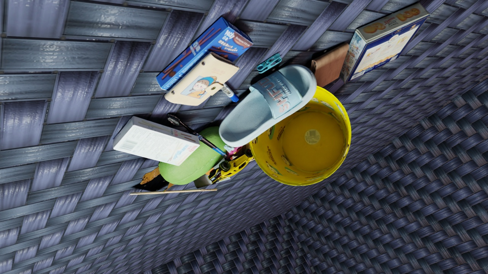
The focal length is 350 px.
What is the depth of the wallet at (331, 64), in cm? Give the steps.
Endpoints: (310, 68), (348, 47)
Physical span ≈ 10.6 cm
Apparent span = √((348 - 310)² + (68 - 47)²) = 43 px
Distance = focal length · physical span / apparent span = 350 · 10.6 / 43 = 86.3 cm
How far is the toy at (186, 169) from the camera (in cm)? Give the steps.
Endpoints: (137, 188), (218, 126)
Physical span ≈ 25.6 cm
Apparent span = √((218 - 137)² + (188 - 126)²) = 102 px
Distance = focal length · physical span / apparent span = 350 · 25.6 / 102 = 87.8 cm
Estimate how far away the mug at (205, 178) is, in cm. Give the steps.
Endpoints: (194, 184), (225, 159)
Physical span ≈ 11.7 cm
Apparent span = √((225 - 194)² + (184 - 159)²) = 40 px
Distance = focal length · physical span / apparent span = 350 · 11.7 / 40 = 102.4 cm
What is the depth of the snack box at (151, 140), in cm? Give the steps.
Endpoints: (119, 131), (194, 150)
Physical span ≈ 16.1 cm
Apparent span = √((194 - 119)² + (150 - 131)²) = 77 px
Distance = focal length · physical span / apparent span = 350 · 16.1 / 77 = 73.2 cm
